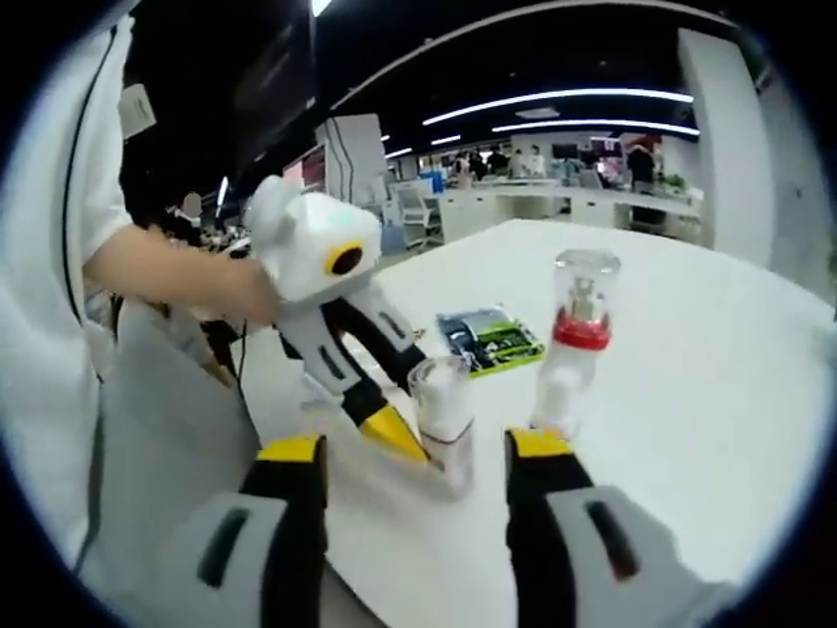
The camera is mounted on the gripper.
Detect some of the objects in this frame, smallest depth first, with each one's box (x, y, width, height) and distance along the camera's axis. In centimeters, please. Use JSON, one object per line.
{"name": "clear plastic bottle", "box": [531, 250, 90, 191], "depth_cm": 13.0}
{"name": "white desk", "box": [437, 179, 263, 64], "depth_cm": 280.9}
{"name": "office chair", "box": [396, 187, 49, 64], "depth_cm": 347.2}

